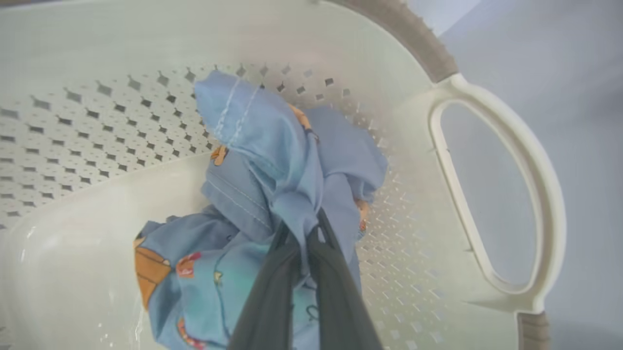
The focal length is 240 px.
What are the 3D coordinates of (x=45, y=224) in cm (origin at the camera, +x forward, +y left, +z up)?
(15.7, 18.4, -3.8)

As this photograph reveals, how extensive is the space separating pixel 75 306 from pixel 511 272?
45.2 cm

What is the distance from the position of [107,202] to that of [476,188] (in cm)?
40.7

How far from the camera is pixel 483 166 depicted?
322 mm

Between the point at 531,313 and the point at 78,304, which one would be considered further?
the point at 78,304

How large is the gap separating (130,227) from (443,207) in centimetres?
22.6

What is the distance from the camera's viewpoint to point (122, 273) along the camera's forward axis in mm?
179

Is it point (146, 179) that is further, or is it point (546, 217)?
point (146, 179)

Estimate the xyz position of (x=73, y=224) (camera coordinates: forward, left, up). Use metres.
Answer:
(0.168, 0.172, -0.040)

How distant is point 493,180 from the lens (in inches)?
12.64

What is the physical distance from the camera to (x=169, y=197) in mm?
197

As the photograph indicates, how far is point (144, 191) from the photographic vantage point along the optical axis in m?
0.19

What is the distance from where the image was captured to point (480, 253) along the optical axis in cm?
13.0

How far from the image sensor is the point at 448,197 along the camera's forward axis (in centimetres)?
13.1

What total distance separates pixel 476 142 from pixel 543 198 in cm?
26.4

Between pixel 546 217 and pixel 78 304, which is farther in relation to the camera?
pixel 78 304

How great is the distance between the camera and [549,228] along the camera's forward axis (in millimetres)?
98

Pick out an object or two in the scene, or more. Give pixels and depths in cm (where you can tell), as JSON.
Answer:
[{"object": "basket", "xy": [545, 194], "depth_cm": 9.6}, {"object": "clothes", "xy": [272, 161]}]
